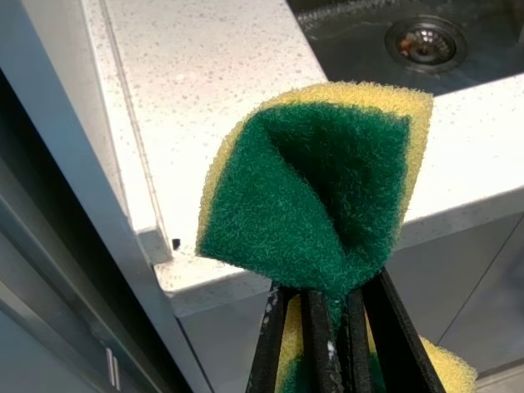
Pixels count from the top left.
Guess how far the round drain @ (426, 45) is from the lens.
about 0.785 metres
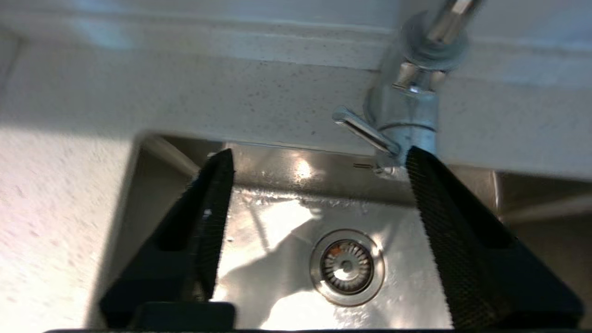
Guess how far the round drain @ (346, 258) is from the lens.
about 0.509 metres
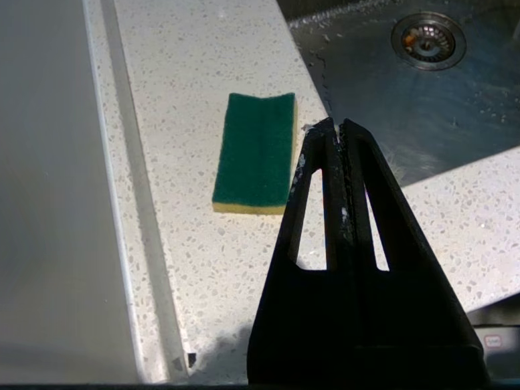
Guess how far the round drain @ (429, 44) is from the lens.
about 0.699 metres
